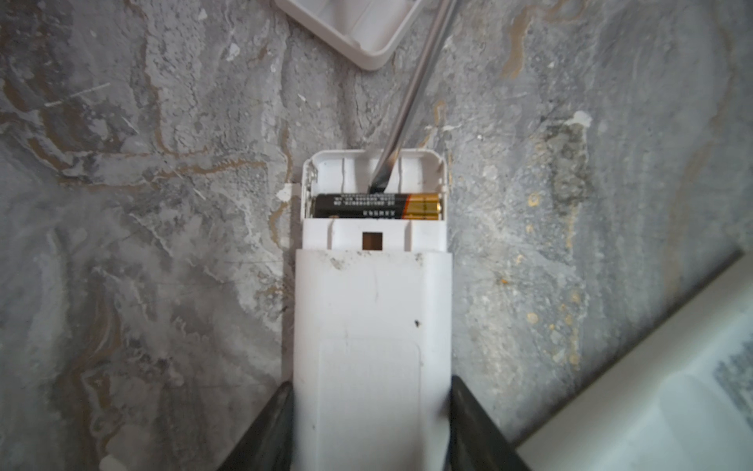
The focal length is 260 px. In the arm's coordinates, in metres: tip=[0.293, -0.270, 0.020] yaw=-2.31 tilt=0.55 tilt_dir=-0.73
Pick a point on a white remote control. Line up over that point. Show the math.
White remote control: at (373, 326)
Spot straight below the gripper: (366, 396)
Error right in the picture ≈ 0.002 m
Error up in the picture ≈ 0.025 m
Picture right, in the arm's axes = (cos(yaw), sin(yaw)) = (cos(-2.31), sin(-2.31)) = (-0.674, -0.739)
Picture up, in the arm's axes = (-sin(yaw), cos(yaw)) = (0.739, -0.674)
Move = error right × picture right + error up × picture up = 0.002 × (-0.674, -0.739) + 0.025 × (0.739, -0.674) = (0.017, -0.018) m
New position = tip + move = (0.293, -0.270) + (0.017, -0.018) = (0.310, -0.288) m
Length of the move = √(0.017² + (-0.018)²) = 0.025 m
Lined up to begin with (within 0.02 m)? 0.025 ≥ 0.02, so no
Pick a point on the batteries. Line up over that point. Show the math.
Batteries: at (366, 206)
Spot straight below the gripper: (366, 396)
Error right in the picture ≈ 0.000 m
Error up in the picture ≈ 0.062 m
Picture right, in the arm's axes = (cos(yaw), sin(yaw)) = (cos(-2.31), sin(-2.31)) = (-0.674, -0.739)
Picture up, in the arm's axes = (-sin(yaw), cos(yaw)) = (0.739, -0.674)
Move = error right × picture right + error up × picture up = 0.000 × (-0.674, -0.739) + 0.062 × (0.739, -0.674) = (0.046, -0.042) m
New position = tip + move = (0.293, -0.270) + (0.046, -0.042) = (0.339, -0.312) m
Length of the move = √(0.046² + (-0.042)²) = 0.062 m
Lined up to begin with (within 0.02 m)? 0.062 ≥ 0.02, so no
